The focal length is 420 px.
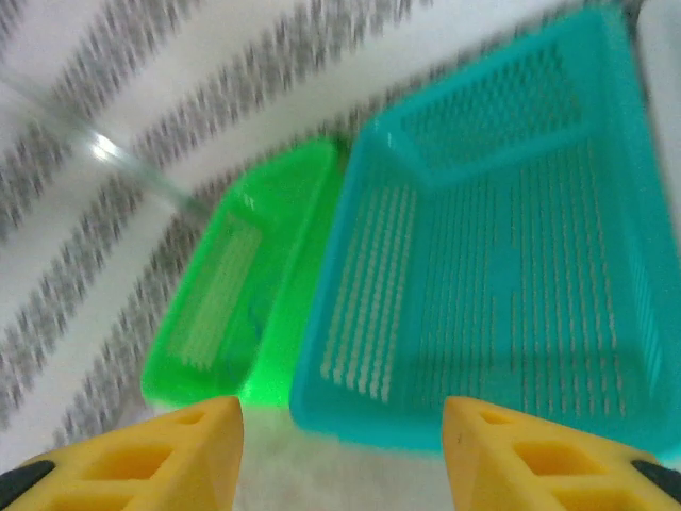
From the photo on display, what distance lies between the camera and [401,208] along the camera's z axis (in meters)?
0.474

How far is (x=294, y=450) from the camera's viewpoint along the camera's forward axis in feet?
1.472

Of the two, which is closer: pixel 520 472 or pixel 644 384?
pixel 520 472

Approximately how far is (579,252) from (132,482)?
0.368 m

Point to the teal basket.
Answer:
(500,245)

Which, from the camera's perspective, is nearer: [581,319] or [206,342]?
[581,319]

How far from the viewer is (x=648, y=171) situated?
235mm

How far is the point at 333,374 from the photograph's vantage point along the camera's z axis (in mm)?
358

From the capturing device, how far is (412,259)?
17.92 inches

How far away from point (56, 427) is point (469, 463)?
77.6 cm

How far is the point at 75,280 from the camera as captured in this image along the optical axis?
69.4 cm

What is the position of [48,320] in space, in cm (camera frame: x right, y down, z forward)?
(-46.6, 9.7, 66.0)

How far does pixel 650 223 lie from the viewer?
0.725 ft

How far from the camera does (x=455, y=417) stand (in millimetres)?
84

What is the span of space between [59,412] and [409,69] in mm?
717

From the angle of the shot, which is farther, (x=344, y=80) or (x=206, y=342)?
(x=206, y=342)

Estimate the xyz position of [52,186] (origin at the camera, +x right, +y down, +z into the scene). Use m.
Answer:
(-0.477, -0.121, 0.685)

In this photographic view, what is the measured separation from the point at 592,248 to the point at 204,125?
545 millimetres
